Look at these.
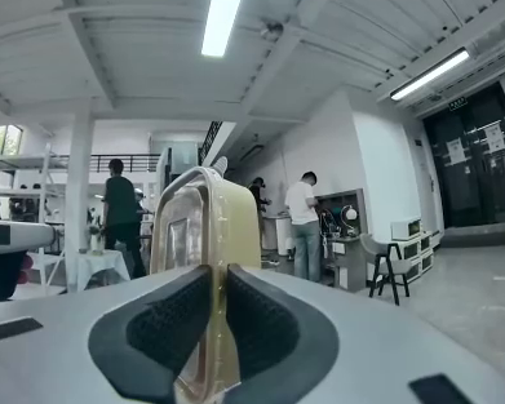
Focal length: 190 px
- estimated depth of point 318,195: 3.39m
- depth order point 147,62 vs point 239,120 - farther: Point 239,120
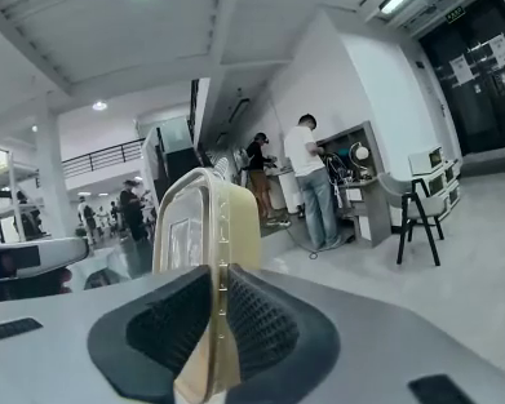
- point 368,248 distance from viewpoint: 2.09m
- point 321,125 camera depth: 2.70m
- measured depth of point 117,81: 1.84m
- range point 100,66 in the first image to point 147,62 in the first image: 0.60m
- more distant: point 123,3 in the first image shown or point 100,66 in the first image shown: Point 100,66 in the first image shown
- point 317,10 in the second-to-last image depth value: 1.19m
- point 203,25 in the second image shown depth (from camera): 1.63m
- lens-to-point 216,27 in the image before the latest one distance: 1.08m
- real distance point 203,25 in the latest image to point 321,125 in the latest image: 2.08m
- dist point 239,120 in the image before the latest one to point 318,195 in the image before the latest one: 1.85m
